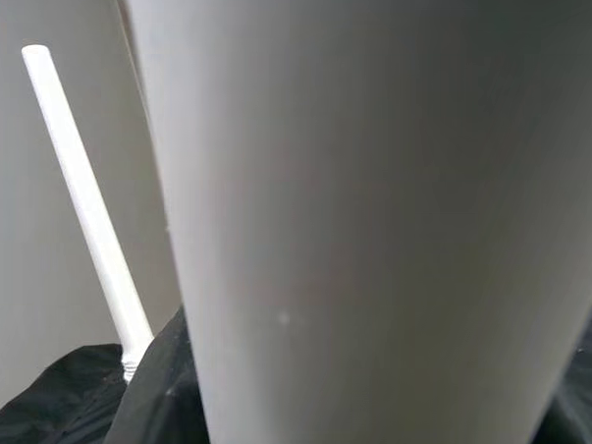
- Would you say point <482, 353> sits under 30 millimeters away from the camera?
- No
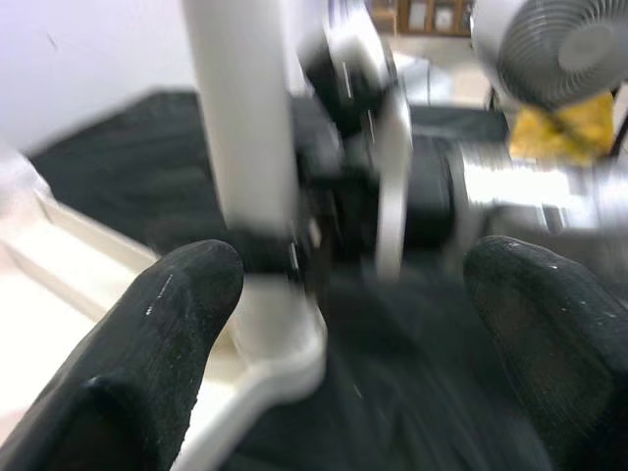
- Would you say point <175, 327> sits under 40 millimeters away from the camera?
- No
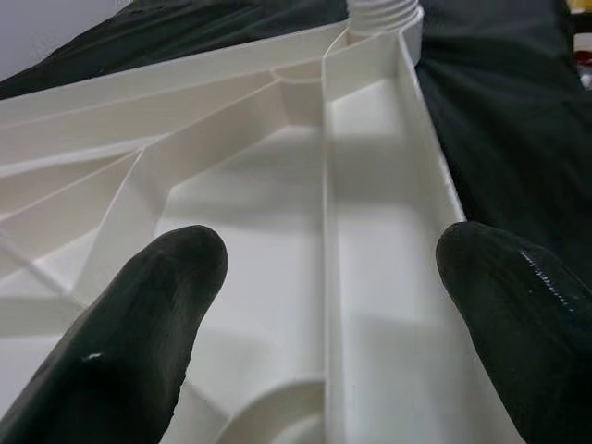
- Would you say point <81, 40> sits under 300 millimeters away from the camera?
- No
